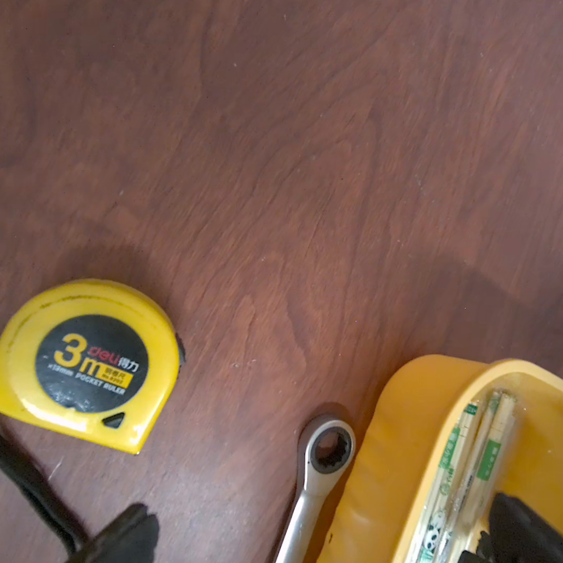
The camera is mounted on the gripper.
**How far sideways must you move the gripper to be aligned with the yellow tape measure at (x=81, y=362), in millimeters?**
left: 88

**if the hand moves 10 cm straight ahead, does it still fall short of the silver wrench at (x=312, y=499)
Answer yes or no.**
no

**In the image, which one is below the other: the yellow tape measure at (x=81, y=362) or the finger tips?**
the finger tips

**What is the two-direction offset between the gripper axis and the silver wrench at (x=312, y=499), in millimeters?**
left: 10 and down: 93

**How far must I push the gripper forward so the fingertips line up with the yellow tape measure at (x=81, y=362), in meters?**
0.042

